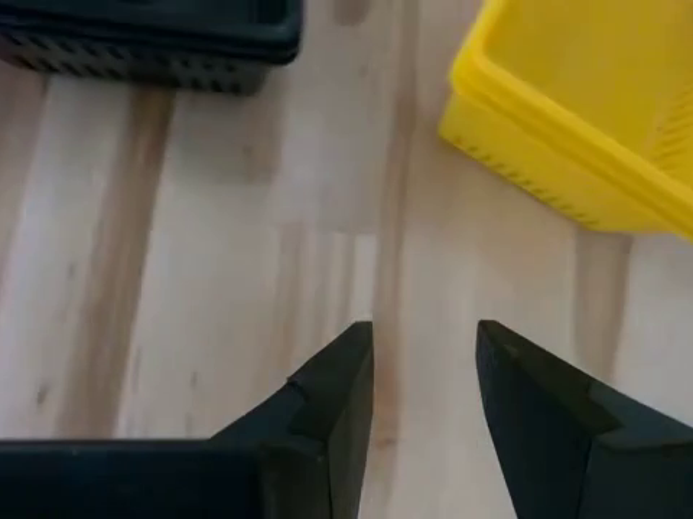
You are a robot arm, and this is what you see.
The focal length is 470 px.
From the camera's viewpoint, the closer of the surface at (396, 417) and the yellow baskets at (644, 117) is the surface at (396, 417).
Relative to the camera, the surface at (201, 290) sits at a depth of 18.7 centimeters.
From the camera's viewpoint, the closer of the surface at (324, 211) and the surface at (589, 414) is the surface at (589, 414).
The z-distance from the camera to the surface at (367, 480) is 18.6 centimeters.
